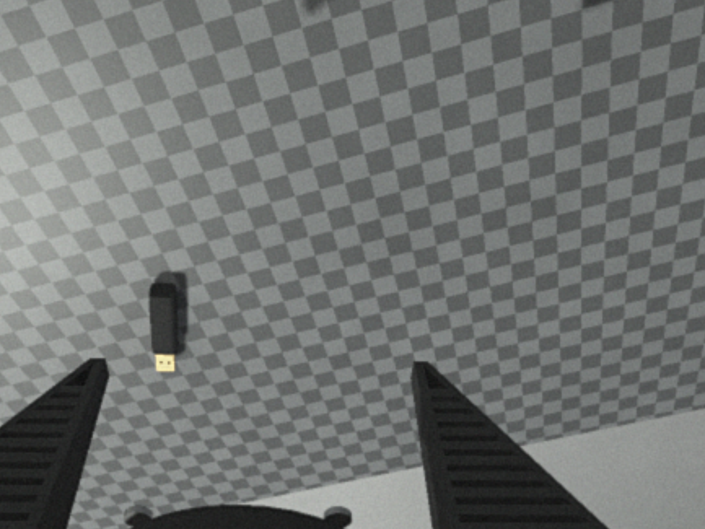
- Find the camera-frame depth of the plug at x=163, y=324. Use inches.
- Around 10.7 in.
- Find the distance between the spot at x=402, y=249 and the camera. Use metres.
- Somewhere near 0.274 m.
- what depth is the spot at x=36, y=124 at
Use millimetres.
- Approximately 224 mm.
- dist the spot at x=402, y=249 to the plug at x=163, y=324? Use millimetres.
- Approximately 109 mm.
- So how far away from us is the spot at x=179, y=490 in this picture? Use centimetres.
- Approximately 36.4 cm.
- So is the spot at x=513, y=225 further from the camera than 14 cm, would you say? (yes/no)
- yes
